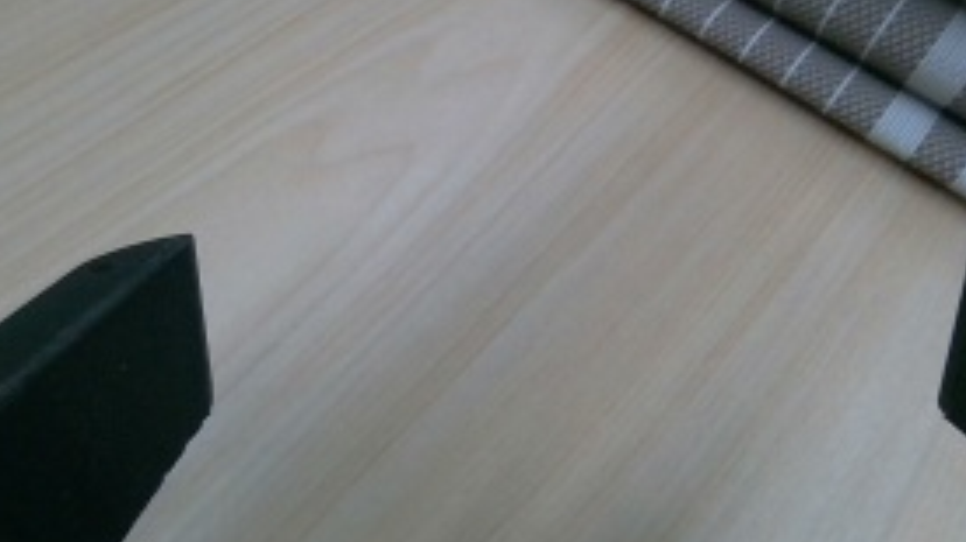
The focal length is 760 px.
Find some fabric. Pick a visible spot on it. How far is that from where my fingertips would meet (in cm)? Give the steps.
Where the fingertips would meet: at (572, 260), depth ≈ 11.4 cm
Fabric: at (957, 159), depth ≈ 18.5 cm
Ahead = object depth − fingertip depth = 18.5 − 11.4 = 7.1 cm
Right of the fingertips ≈ 10.1 cm
Down from the fingertips ≈ -2.0 cm
Total distance = √(ahead² + right² + down²) = √(7.1² + 10.1² + (-2.0)²) = 12.5 cm
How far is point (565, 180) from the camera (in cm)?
18.5
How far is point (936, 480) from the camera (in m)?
0.152
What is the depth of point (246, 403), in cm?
15.0
